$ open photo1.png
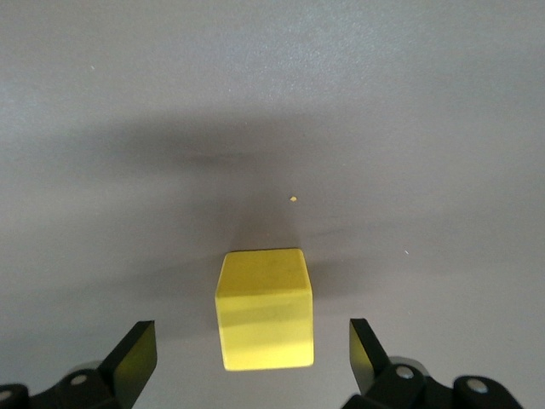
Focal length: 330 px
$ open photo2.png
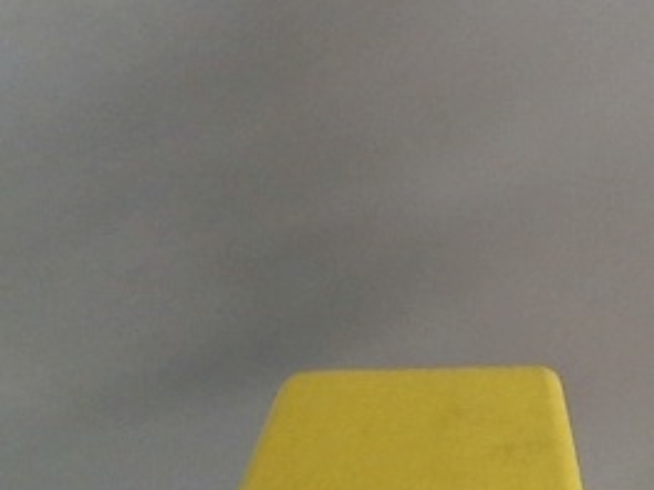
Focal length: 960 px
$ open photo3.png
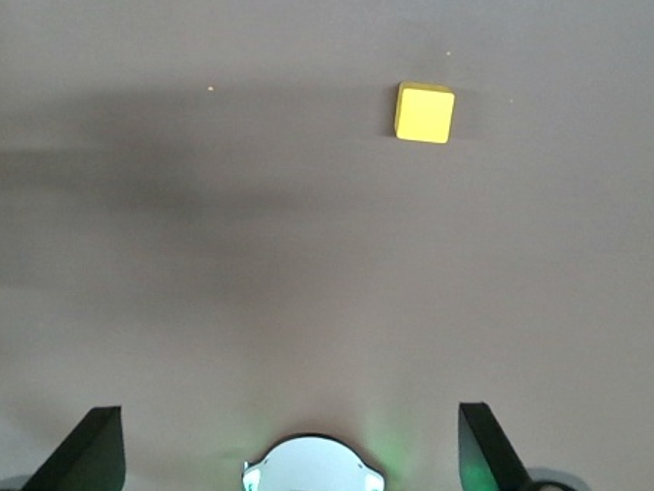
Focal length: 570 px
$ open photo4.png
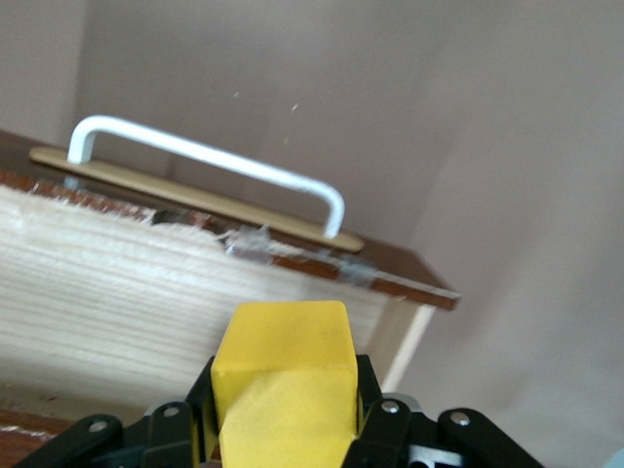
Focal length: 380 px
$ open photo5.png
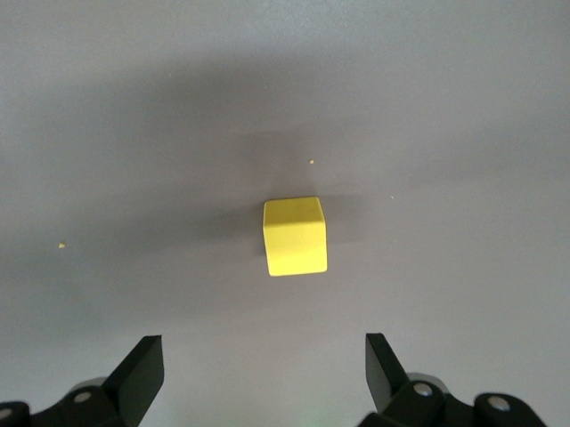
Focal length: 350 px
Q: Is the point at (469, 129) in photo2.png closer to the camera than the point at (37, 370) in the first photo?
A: No.
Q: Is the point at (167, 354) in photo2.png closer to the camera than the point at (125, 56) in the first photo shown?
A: No.
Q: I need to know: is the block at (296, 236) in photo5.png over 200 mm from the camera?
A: Yes.
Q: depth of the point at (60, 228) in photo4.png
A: 254 mm.
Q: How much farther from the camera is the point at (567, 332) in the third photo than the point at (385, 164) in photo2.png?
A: 349 mm.
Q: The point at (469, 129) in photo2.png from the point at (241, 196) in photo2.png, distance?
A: 84 mm.
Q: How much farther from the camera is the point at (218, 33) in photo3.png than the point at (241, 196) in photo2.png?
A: 221 mm.
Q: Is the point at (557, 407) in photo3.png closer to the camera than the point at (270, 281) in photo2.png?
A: No.
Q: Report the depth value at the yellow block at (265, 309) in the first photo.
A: 170 mm.
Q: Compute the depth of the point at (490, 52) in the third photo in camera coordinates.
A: 562 mm.
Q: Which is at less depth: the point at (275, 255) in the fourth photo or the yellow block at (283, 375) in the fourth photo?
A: The yellow block at (283, 375) in the fourth photo.
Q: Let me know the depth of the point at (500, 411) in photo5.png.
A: 91 mm.
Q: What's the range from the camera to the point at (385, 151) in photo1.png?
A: 195 mm.
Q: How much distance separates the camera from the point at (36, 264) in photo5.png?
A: 337 mm.
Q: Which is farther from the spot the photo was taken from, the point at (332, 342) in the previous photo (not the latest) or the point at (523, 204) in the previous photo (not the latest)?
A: The point at (523, 204) in the previous photo (not the latest).
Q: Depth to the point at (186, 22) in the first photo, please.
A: 171 mm.
